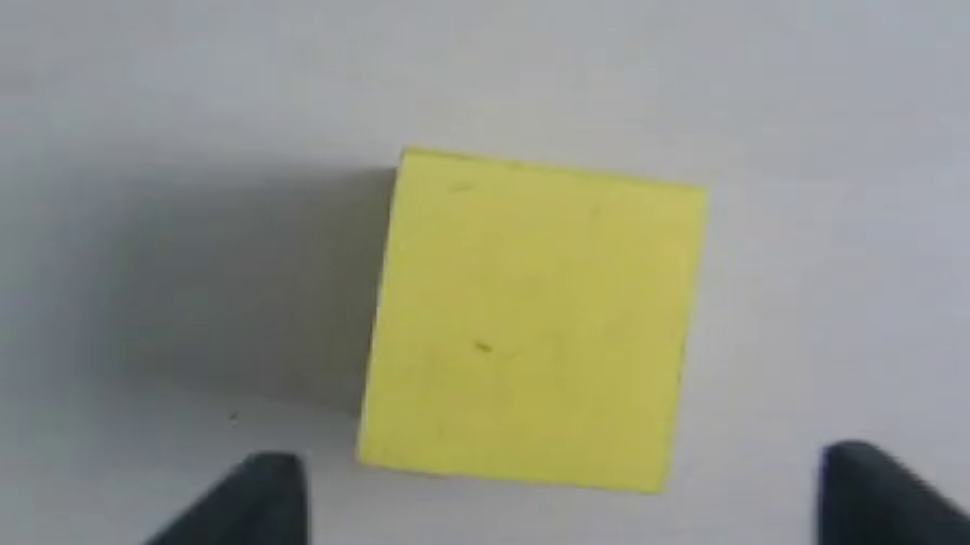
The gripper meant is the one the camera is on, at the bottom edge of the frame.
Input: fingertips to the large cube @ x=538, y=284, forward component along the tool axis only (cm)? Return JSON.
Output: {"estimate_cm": 8.8}
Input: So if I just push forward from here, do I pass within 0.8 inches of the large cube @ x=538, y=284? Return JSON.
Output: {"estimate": true}
